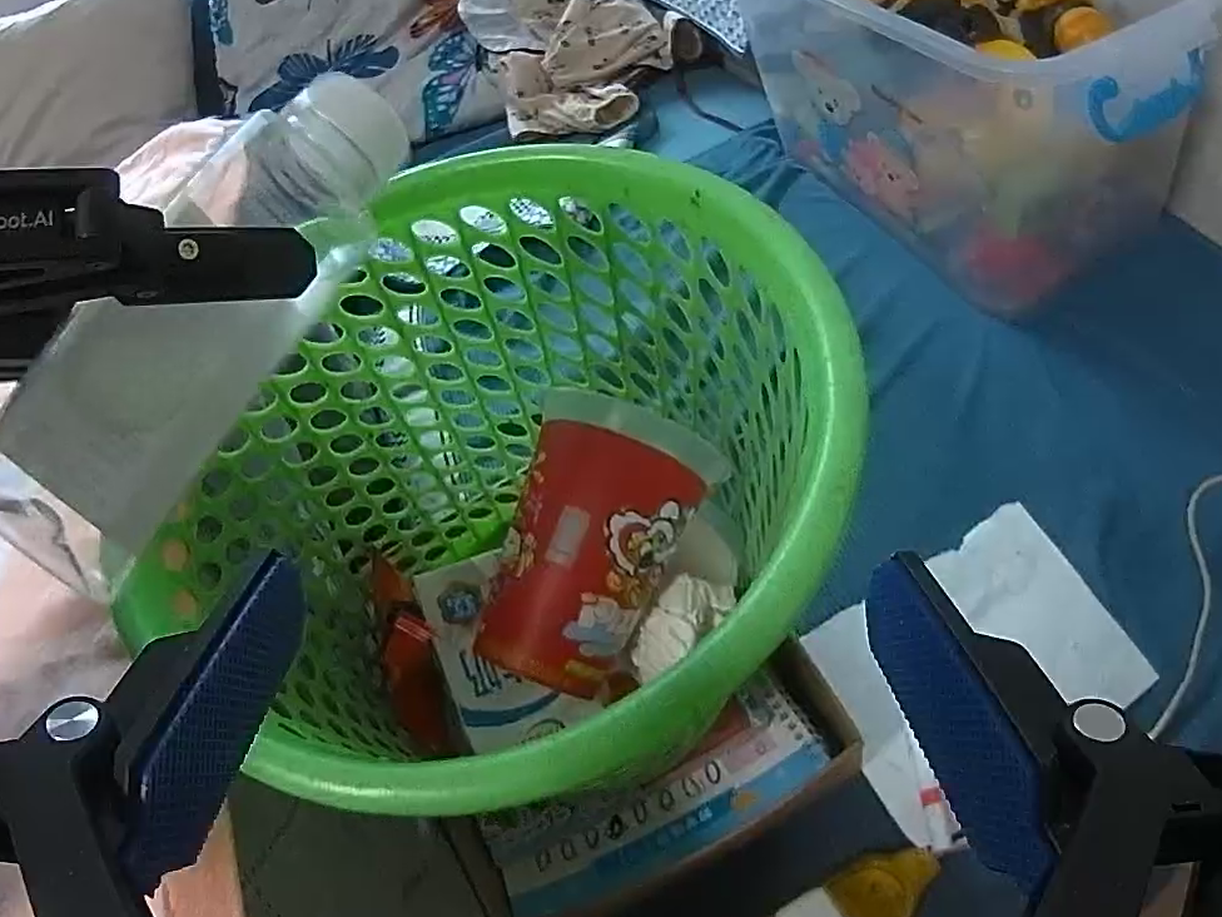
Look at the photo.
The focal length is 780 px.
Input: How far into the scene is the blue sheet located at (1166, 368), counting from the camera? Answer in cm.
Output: Roughly 48.6 cm
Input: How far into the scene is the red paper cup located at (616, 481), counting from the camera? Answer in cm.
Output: Roughly 31.1 cm
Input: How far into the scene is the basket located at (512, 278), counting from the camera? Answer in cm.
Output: Roughly 36.9 cm
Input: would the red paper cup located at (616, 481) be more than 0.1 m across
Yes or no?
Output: No
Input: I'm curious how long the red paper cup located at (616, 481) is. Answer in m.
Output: Roughly 0.121 m
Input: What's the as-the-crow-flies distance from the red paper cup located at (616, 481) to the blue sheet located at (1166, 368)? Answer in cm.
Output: Roughly 48.2 cm
